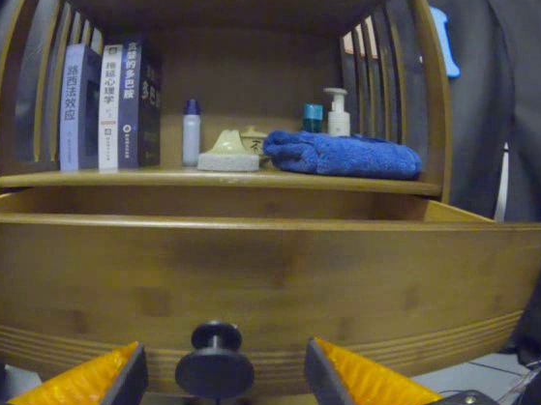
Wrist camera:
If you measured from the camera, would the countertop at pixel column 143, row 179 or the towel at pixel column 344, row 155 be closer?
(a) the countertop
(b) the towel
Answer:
a
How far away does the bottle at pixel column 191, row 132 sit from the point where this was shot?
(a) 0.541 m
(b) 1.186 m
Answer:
a
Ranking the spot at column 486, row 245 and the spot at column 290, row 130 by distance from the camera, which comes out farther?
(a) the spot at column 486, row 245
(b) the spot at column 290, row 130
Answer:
b
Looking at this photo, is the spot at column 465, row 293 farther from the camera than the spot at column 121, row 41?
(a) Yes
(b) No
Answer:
b
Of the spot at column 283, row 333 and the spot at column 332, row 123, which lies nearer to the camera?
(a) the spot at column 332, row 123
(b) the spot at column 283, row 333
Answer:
b
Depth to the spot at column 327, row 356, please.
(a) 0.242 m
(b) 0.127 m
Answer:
b
